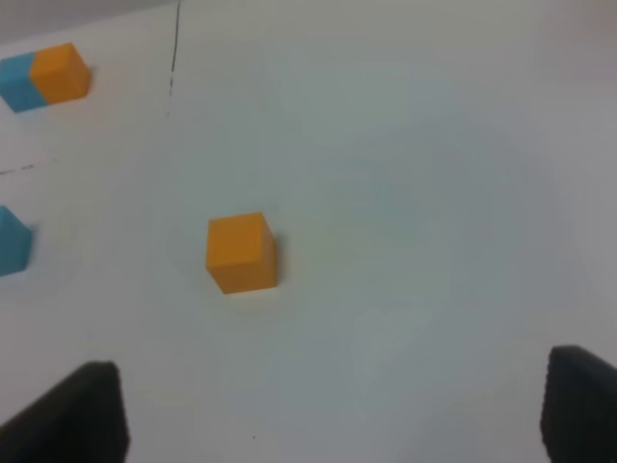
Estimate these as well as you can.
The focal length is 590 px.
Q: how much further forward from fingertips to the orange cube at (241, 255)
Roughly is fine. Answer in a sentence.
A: Measured along the approach axis, the fingertips are short of the orange cube at (241, 255) by 22cm.
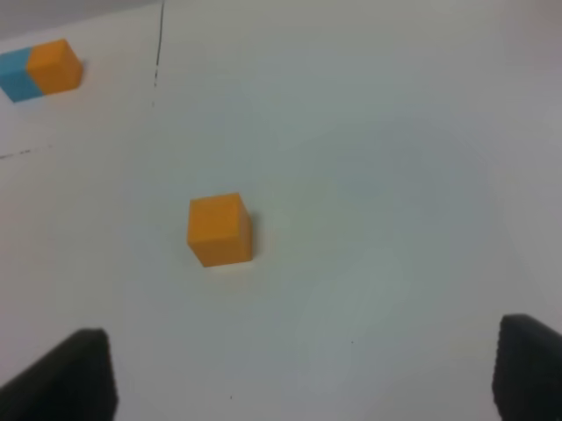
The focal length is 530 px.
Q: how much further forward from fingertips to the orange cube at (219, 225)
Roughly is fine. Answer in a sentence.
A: Measured along the approach axis, the fingertips are short of the orange cube at (219, 225) by 22cm.
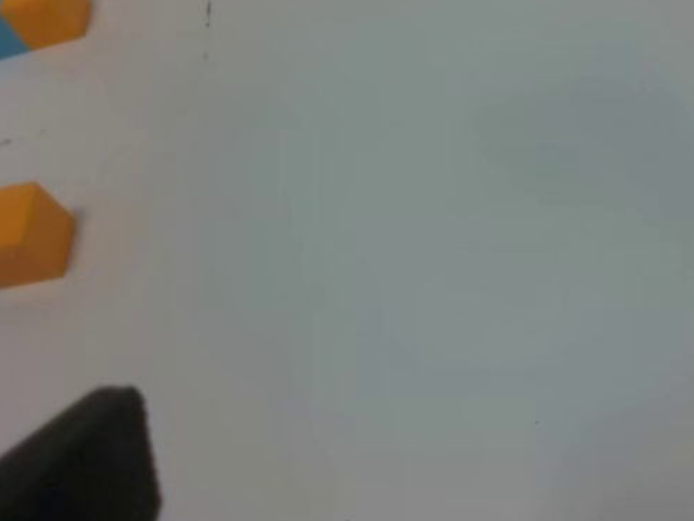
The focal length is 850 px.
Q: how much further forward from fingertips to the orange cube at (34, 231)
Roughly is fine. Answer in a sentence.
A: Measured along the approach axis, the fingertips are short of the orange cube at (34, 231) by 27cm.
